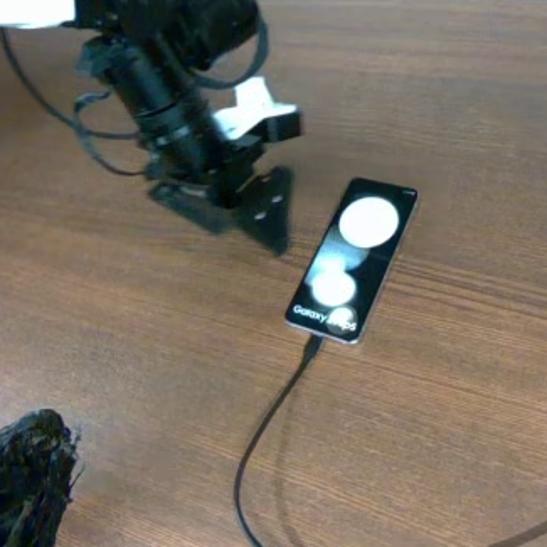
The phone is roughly 7 cm across.
